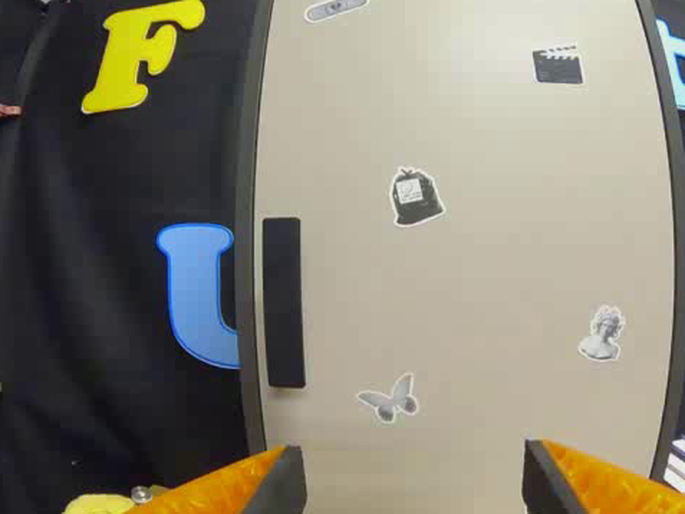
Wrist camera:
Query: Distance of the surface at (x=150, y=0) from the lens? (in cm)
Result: Roughly 86.6 centimetres.
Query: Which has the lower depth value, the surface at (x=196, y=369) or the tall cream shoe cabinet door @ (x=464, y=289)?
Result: The tall cream shoe cabinet door @ (x=464, y=289).
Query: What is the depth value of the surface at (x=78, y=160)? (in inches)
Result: Roughly 34.5 inches.
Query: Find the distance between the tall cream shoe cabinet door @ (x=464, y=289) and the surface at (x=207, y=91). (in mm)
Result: Roughly 734 millimetres.
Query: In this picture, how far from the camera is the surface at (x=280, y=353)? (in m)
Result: Roughly 0.359 metres.
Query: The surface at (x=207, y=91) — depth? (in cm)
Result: Roughly 84.8 centimetres.
